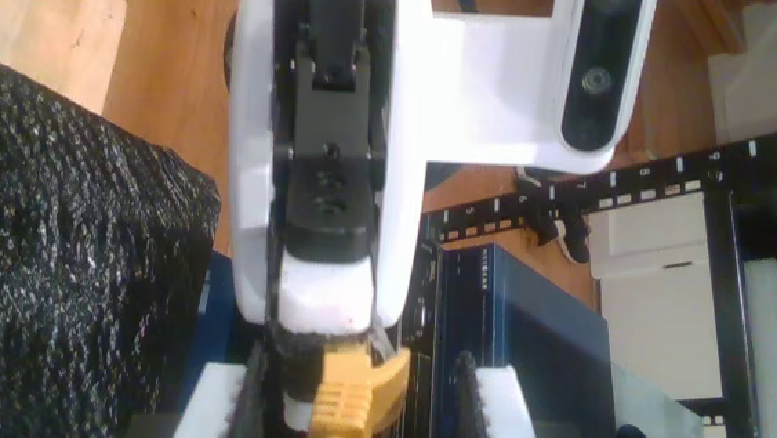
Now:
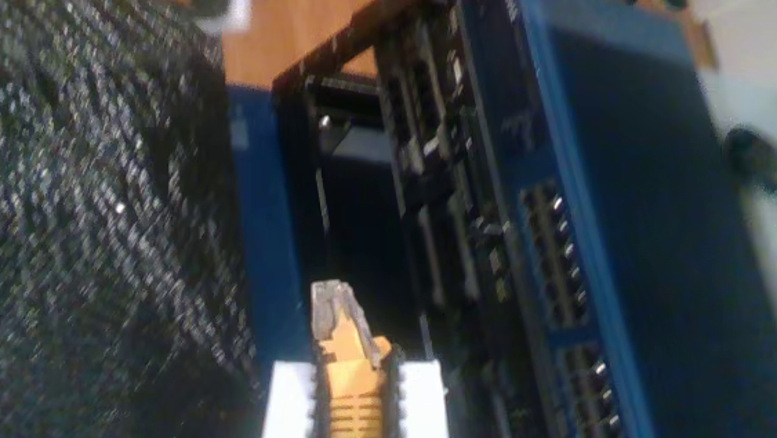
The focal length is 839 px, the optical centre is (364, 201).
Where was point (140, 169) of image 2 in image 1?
[114, 318]
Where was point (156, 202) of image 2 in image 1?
[117, 354]
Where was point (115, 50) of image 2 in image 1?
[132, 203]
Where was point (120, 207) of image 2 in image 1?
[86, 351]
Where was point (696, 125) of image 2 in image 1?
[602, 417]
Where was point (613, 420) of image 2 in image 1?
out of view
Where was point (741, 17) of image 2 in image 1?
[632, 287]
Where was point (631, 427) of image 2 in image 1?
out of view
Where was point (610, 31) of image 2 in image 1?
[555, 318]
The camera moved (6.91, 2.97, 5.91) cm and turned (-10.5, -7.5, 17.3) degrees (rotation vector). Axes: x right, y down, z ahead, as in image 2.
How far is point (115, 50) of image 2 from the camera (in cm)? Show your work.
Same point in image 1: (132, 203)
Lens distortion: small
Without the rotation = (132, 203) rotated by (10.5, 7.5, -17.3) degrees = (232, 104)
Disparity in x = 232 − 115 = 117 px
Pixels from centre = 232 − 364 = -132 px
Depth = (focal length × move right − pixels from centre × move ahead) / disparity = (839 × 6.91 − (-132) × 5.91) / 117 = (5797.49 − (-780.12)) / 117 = 6577.61 / 117 = 56.2 cm
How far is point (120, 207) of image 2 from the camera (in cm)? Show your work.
Same point in image 1: (86, 351)
Lens distortion: small
Without the rotation = (86, 351) rotated by (10.5, 7.5, -17.3) degrees = (238, 251)
Disparity in x = 238 − 120 = 118 px
Pixels from centre = 238 − 364 = -126 px
Depth = (focal length × move right − pixels from centre × move ahead) / disparity = (839 × 6.91 − (-126) × 5.91) / 118 = (5797.49 − (-744.66)) / 118 = 6542.15 / 118 = 55.4 cm
